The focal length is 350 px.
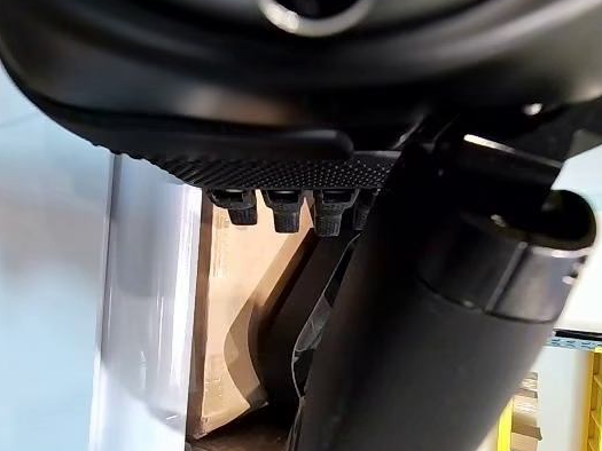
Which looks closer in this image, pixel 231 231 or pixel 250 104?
pixel 250 104

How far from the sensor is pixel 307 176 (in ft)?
0.300

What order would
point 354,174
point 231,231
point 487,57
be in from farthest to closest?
1. point 231,231
2. point 354,174
3. point 487,57

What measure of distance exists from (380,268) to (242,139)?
0.034m

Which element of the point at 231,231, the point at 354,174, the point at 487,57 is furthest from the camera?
the point at 231,231

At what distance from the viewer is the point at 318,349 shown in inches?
3.02

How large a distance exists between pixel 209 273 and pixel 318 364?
18.1cm

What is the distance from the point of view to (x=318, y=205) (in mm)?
139

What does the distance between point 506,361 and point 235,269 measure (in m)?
0.218

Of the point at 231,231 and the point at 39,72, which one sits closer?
the point at 39,72

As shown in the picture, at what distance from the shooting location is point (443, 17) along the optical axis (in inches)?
1.75

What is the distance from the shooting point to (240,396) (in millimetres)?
258

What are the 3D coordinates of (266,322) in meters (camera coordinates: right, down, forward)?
(-0.028, 0.080, 0.280)

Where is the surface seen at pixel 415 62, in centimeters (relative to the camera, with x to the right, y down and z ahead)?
(1.6, -2.2, 4.9)

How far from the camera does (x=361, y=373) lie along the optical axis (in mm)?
65

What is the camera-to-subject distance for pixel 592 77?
50 millimetres

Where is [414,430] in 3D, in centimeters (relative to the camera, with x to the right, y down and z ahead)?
(2.2, 4.0, 6.4)

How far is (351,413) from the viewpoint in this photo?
6.8 centimetres

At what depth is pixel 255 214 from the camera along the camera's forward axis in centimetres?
15.5

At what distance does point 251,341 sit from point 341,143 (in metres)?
0.235

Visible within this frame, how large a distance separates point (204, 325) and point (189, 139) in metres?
0.203

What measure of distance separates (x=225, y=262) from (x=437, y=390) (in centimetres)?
20.8

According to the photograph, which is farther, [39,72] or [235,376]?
[235,376]
